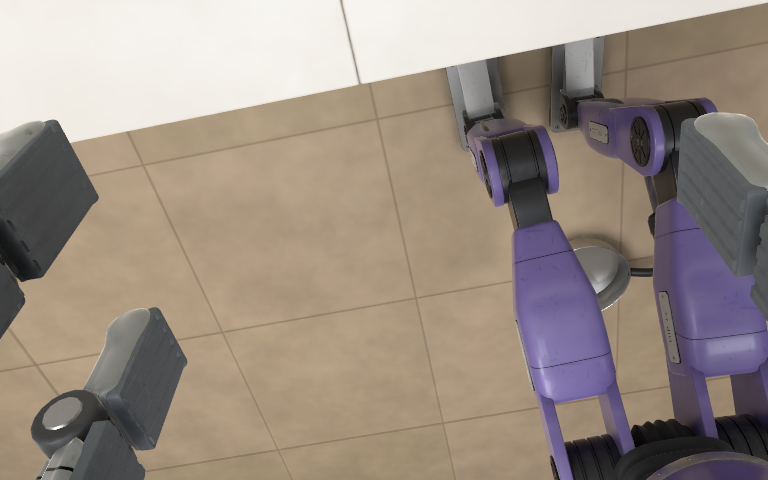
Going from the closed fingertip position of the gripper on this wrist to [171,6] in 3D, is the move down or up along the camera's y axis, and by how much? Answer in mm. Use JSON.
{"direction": "up", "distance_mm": 115}

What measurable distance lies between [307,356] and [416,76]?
0.815 metres

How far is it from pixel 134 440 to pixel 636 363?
185.8 centimetres

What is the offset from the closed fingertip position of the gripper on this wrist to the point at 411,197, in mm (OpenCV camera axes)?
(59, -87, 1312)

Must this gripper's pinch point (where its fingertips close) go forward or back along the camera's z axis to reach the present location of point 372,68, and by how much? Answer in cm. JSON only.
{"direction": "forward", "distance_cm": 22.0}

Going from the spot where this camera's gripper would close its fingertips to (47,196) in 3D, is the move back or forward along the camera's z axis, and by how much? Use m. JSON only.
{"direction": "back", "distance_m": 0.021}

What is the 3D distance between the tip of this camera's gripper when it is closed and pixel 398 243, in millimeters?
1386

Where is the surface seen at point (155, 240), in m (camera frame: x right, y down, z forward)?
(-0.517, 0.001, 1.500)

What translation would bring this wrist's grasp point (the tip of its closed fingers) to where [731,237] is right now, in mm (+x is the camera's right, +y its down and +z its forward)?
(64, 7, -29)

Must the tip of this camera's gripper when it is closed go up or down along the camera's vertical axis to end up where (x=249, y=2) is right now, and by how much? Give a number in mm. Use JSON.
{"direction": "up", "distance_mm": 118}

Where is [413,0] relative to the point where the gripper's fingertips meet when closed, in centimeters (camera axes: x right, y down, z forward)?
(1.4, -12.0, 19.9)

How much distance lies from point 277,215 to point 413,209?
30.4 centimetres

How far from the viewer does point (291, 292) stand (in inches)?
63.48

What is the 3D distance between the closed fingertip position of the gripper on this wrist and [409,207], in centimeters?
133.0

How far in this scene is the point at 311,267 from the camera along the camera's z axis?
61.78 inches

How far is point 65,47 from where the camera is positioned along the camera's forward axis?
359mm

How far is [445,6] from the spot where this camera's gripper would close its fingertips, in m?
0.236

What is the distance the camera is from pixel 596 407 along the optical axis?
1.934 metres

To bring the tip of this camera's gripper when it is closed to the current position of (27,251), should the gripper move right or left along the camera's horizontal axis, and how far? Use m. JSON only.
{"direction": "left", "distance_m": 0.069}

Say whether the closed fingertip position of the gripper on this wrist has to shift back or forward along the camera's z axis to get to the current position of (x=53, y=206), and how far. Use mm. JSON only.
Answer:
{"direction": "back", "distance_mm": 21}
